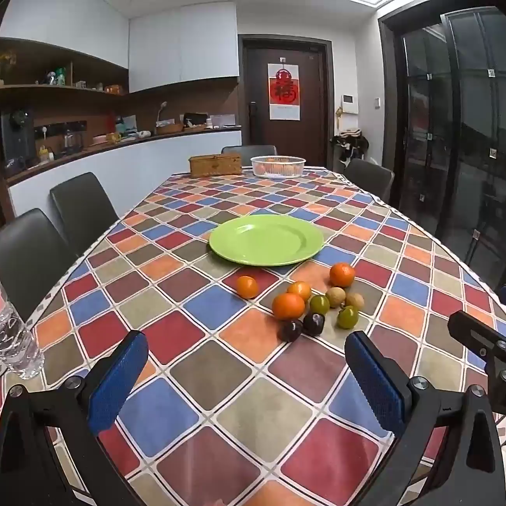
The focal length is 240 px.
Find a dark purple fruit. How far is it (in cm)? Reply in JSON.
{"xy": [315, 320], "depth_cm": 26.5}
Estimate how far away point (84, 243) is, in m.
0.924
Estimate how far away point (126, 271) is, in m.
0.409
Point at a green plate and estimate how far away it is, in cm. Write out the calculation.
Position in the image: (260, 239)
Edges: (209, 240), (323, 240)
Span in pixels = 323 - 209 = 114 px
Real span ~ 21.8 cm
Distance = focal length * real span / span in pixels = 240 * 21.8 / 114 = 45.9 cm
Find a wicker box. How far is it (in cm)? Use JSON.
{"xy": [204, 166], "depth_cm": 107.6}
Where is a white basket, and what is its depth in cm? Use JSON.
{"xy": [276, 167], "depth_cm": 100.0}
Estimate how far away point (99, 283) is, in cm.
37.8
